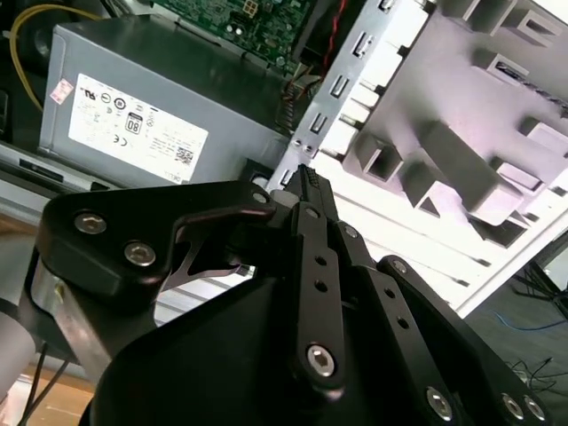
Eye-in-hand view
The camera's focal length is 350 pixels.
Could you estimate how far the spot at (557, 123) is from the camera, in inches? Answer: About 13.6 inches
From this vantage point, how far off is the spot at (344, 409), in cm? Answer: About 6.5 centimetres
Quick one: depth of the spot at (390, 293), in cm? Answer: About 9.8 centimetres
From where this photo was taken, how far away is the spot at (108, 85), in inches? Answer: About 7.8 inches
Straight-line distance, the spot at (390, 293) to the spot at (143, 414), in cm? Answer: About 7.0 centimetres
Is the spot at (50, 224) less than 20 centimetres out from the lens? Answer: Yes
